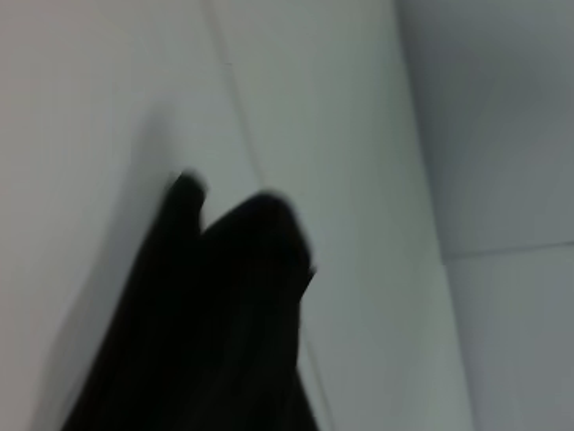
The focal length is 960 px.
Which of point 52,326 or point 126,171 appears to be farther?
point 126,171

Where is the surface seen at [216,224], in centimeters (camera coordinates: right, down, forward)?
(-2.6, 0.3, 35.2)

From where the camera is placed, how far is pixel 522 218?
109.8 centimetres

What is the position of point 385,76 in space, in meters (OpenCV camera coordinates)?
(0.087, -0.123, 0.854)

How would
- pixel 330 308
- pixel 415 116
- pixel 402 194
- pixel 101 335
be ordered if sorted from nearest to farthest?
1. pixel 101 335
2. pixel 330 308
3. pixel 402 194
4. pixel 415 116

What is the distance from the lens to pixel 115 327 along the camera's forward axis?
10.94 inches

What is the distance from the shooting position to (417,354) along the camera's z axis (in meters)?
0.836

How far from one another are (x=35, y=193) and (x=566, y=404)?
1066 mm

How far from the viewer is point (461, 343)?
1.187 meters

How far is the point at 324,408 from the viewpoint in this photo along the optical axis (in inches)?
19.79

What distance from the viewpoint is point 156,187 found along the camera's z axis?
321 millimetres

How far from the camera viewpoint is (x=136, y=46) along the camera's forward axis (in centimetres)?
32.1

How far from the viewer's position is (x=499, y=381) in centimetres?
120.0

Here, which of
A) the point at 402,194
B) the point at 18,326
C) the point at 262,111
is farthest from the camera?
the point at 402,194

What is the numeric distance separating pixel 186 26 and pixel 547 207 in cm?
79.2

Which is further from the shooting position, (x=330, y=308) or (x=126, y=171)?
(x=330, y=308)

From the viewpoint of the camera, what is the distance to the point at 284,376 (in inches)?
14.51

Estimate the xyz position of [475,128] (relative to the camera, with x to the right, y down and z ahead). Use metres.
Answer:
(0.206, -0.095, 1.048)

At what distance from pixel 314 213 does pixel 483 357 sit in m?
0.718

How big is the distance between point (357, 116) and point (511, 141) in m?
0.407

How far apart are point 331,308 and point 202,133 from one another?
20.0cm

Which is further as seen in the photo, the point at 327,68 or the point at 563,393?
the point at 563,393

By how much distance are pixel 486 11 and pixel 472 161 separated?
17.3 cm
